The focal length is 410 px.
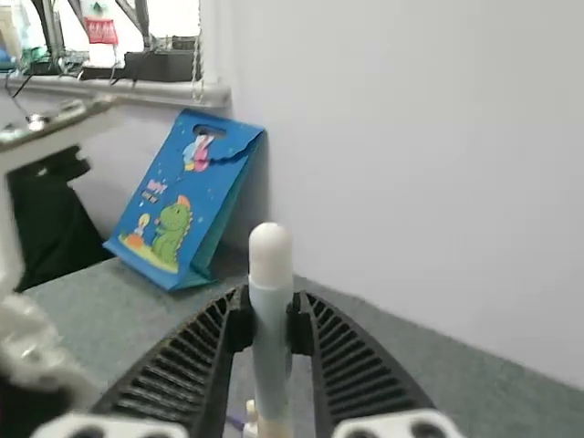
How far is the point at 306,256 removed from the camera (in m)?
0.612

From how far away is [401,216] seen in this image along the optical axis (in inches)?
19.26

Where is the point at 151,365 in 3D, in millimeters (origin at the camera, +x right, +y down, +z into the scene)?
(-32, 31, 87)

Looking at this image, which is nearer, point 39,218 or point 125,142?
point 39,218

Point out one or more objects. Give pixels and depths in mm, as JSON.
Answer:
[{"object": "pen", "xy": [272, 275], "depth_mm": 115}, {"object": "blue gift bag", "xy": [187, 213], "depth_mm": 588}]

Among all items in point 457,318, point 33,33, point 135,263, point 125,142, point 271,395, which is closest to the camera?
point 271,395

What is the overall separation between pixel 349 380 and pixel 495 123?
37.6 cm

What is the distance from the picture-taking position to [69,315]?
528 millimetres

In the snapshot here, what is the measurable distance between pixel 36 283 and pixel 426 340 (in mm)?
628

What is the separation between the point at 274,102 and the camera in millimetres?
562

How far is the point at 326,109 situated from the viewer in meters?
0.512

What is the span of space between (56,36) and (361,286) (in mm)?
1092

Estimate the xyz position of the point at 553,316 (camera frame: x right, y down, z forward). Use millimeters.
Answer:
(253, 97, 413)

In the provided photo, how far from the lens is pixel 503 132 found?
393 millimetres

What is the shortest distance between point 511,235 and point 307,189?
0.261m

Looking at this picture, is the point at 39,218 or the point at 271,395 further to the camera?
the point at 39,218

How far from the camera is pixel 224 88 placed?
600mm

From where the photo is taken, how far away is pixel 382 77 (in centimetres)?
45.4
